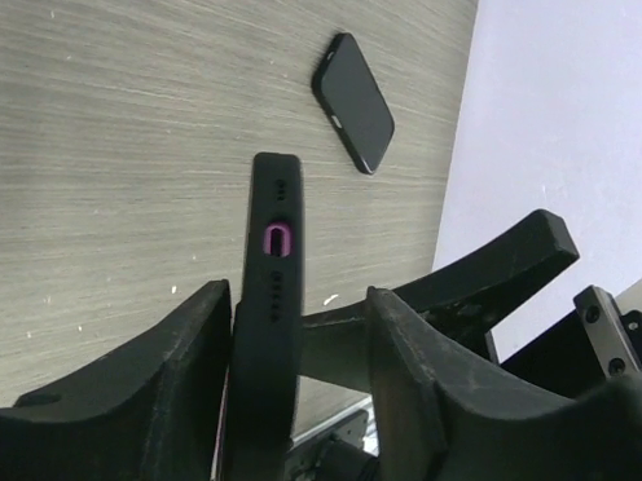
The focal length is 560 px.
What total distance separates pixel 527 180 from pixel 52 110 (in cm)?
67.5

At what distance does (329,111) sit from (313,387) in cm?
30.9

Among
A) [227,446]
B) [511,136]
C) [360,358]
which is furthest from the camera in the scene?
[511,136]

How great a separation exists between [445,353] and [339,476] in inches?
23.65

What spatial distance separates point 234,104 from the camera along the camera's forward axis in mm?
444

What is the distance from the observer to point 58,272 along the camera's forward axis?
346mm

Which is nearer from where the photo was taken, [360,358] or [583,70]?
[360,358]

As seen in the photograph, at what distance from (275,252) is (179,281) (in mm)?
333

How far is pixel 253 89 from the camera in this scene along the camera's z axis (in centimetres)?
45.8

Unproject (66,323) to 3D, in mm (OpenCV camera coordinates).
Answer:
(-166, 54, 359)

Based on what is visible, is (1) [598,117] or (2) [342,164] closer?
(2) [342,164]

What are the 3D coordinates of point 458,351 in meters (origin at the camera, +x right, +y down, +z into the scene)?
(0.023, 0.019, 0.096)

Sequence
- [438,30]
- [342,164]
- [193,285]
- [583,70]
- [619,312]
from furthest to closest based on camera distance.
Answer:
1. [583,70]
2. [438,30]
3. [342,164]
4. [193,285]
5. [619,312]

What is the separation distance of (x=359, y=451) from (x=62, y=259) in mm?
448

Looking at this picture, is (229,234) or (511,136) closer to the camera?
(229,234)

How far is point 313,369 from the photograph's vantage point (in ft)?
0.714

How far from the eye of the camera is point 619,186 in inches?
29.72

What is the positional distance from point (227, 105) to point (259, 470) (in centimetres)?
36.4

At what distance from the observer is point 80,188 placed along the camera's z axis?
0.347 metres

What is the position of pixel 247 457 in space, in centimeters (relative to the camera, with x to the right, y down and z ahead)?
(-1.4, 4.2, 11.0)

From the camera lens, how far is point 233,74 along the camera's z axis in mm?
435

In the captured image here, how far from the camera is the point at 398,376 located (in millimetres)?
92

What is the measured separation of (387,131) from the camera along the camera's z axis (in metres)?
0.636
